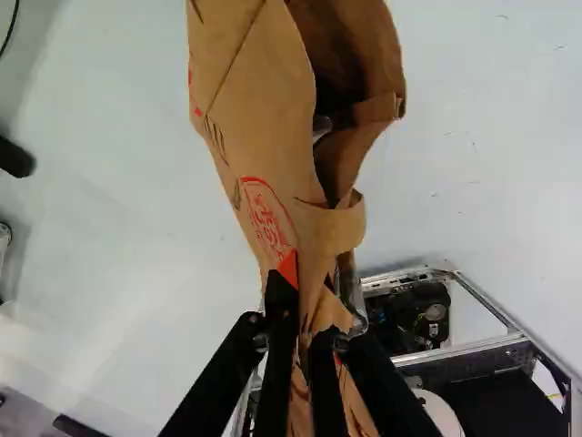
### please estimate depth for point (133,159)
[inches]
It's 21.9in away.

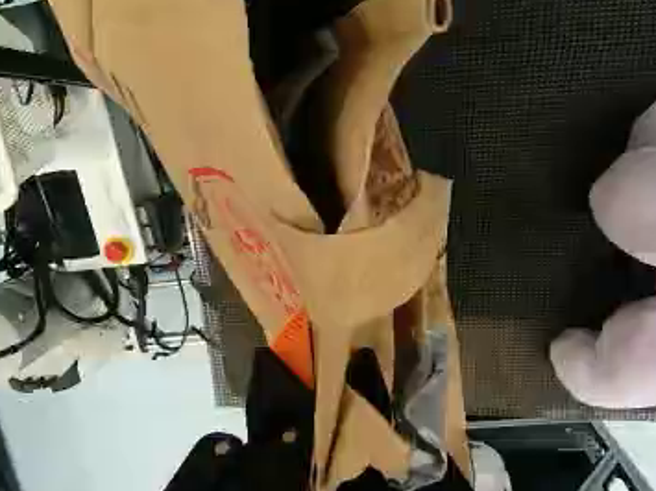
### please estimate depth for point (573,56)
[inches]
It's 14.8in away.

